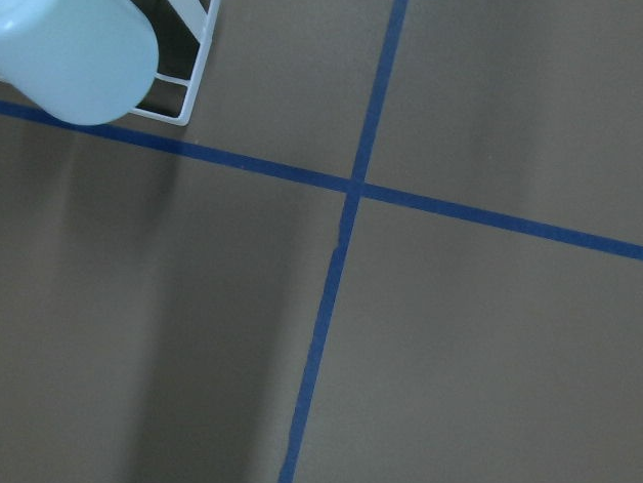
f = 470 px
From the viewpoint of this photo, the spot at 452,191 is 328 millimeters away.
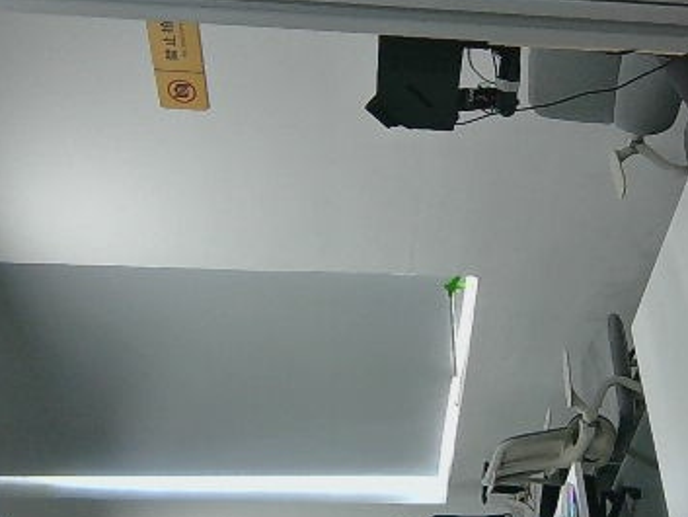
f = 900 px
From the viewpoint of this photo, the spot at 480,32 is 504 millimeters away.
